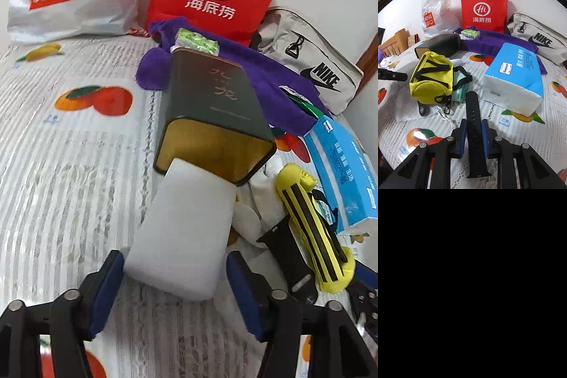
Judging by eye, the fruit-print tablecloth at (28, 177) is 0.123 m from the camera.
The depth of the white sponge block at (188, 223) is 0.113 m.
Between the point at (90, 320) and the dark green tin at (212, 111), the greater distance from the camera belongs to the dark green tin at (212, 111).
Seen from the camera, the point at (109, 275) lies at a depth of 0.084 m.
